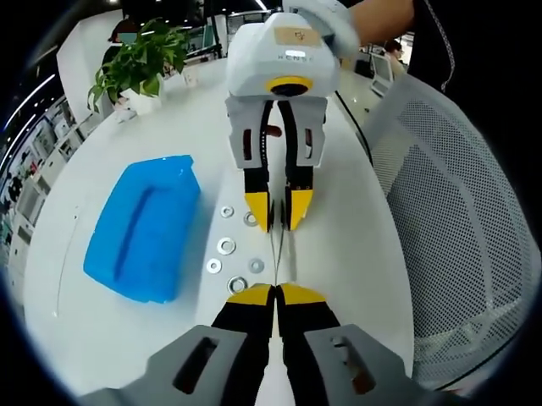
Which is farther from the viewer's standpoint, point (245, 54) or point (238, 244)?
point (238, 244)

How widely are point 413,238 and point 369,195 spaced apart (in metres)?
0.093

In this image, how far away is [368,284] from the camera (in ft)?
0.489

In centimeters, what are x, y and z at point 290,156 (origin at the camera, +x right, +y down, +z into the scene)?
(1.4, -4.4, 15.9)

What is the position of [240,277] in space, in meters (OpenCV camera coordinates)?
(-0.033, 0.070, 0.160)

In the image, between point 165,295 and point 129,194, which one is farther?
point 129,194

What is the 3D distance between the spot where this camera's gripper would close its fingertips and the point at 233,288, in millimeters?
62

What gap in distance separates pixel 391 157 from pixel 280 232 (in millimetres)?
242

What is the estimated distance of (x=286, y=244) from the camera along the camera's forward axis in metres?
0.181

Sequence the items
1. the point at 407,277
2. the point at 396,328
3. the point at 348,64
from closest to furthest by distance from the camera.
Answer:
the point at 396,328 → the point at 407,277 → the point at 348,64

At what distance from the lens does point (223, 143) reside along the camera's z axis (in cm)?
29.0

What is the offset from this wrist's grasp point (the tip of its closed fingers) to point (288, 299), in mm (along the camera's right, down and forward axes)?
(4, -5, -26)

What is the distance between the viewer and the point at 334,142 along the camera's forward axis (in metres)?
0.282

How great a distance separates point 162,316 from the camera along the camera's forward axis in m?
0.130

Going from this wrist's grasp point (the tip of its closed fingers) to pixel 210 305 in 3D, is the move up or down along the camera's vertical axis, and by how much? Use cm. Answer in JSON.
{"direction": "down", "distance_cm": 3.9}

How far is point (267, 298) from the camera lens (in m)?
0.093

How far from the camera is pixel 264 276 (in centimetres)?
16.2

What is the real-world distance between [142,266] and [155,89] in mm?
509

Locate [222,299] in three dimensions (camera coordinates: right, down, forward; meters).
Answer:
(-0.050, 0.090, 0.148)

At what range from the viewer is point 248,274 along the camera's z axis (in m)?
0.163

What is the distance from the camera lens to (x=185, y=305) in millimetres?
141

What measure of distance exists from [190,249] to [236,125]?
137 millimetres

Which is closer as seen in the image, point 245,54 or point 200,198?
point 245,54

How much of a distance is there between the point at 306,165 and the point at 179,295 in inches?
7.04

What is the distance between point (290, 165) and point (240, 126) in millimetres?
56

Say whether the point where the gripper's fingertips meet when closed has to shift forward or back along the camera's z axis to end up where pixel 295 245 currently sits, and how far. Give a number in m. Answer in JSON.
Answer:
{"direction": "forward", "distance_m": 0.064}

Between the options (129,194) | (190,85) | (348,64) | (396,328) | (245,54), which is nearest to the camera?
(245,54)
